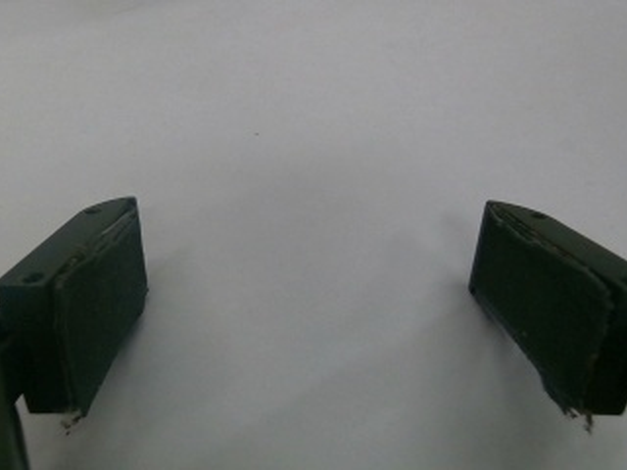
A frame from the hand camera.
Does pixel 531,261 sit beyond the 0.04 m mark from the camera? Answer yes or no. yes
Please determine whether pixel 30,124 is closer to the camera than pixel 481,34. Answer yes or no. yes
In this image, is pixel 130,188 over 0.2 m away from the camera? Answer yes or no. no
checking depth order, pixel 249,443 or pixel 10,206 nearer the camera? pixel 249,443
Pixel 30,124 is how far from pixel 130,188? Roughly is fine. 0.05 m
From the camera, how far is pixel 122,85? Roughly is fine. 0.14 m
